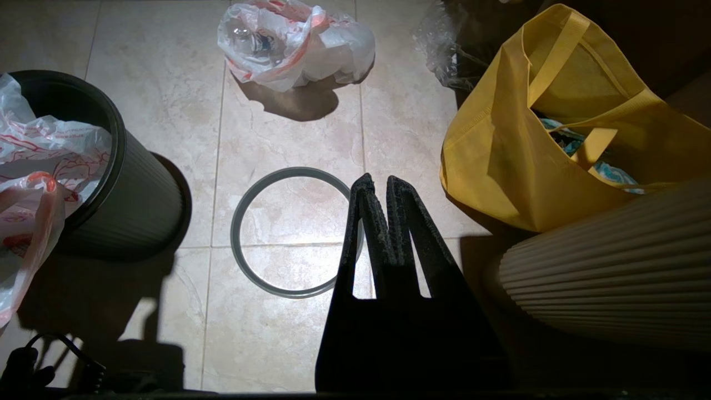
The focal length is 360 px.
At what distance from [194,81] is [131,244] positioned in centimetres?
47.8

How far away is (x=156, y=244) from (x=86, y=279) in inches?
6.43

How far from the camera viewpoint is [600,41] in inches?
18.24

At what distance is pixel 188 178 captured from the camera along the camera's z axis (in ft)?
2.715

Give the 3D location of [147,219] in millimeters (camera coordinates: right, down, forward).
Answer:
(-359, 29, 632)

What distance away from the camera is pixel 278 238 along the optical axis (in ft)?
2.608

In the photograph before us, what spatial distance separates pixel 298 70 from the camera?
0.673 m

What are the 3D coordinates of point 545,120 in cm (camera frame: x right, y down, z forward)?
(31.7, -13.5, 58.4)

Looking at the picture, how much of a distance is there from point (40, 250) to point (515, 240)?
90.3 centimetres

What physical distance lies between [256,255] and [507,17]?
94.5cm

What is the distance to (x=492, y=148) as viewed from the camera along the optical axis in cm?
71.3

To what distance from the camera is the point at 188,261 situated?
0.758 m

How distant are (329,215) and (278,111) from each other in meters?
0.304

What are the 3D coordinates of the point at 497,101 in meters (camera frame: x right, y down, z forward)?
(0.255, -0.178, 0.627)

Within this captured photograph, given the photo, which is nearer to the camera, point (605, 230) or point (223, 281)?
point (605, 230)

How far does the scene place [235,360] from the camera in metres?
0.693

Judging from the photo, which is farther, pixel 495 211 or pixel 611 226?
pixel 495 211

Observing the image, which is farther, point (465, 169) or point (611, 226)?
point (465, 169)

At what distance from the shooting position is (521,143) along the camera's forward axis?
0.621 meters

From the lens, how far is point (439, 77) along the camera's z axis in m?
1.009

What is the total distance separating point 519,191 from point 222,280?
0.636 meters
